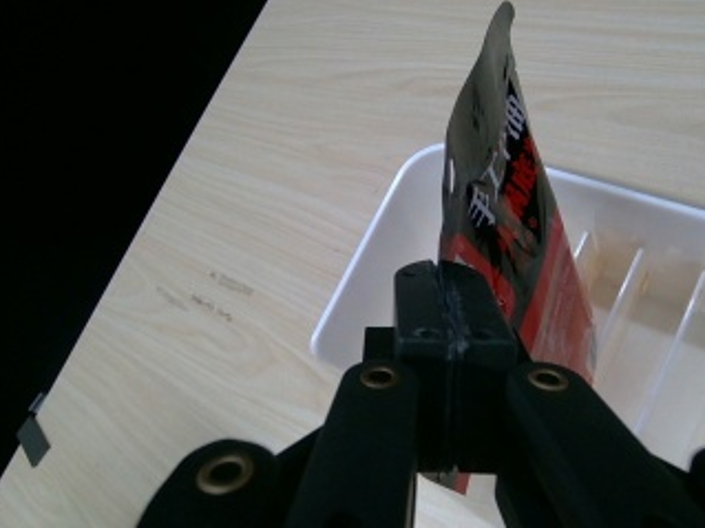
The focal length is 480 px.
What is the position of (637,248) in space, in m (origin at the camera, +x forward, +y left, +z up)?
(0.212, -0.132, 0.007)

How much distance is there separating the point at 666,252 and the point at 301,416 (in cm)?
23.9

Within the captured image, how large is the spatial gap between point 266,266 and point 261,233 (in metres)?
0.03

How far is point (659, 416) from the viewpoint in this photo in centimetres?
23.0

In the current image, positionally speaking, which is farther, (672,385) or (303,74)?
(303,74)

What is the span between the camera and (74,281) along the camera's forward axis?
478mm

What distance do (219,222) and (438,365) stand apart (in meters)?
0.37

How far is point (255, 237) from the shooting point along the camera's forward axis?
0.40 metres

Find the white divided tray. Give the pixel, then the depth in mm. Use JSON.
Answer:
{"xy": [383, 252], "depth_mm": 244}

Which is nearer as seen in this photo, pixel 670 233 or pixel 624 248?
pixel 670 233

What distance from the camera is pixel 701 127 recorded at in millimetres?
264

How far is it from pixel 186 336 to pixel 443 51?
305mm

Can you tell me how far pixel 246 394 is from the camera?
0.35 m

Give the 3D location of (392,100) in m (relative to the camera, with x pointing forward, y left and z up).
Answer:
(0.378, -0.032, 0.129)

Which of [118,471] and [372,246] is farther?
[118,471]

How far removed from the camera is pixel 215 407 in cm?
36.3

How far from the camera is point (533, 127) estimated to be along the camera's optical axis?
314 mm

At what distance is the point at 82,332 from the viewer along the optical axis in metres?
0.46
